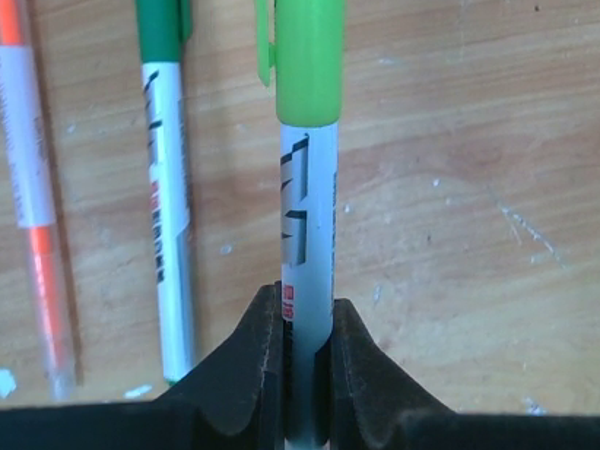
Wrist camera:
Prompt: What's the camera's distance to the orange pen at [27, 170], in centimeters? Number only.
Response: 15.7

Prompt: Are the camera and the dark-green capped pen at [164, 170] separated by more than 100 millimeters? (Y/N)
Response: Y

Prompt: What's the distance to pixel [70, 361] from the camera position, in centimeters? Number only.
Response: 17.2

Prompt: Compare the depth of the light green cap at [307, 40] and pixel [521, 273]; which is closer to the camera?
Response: light green cap at [307, 40]

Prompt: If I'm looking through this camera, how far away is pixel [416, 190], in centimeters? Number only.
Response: 18.0

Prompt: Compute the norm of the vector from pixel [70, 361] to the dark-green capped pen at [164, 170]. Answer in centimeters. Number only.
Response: 6.6

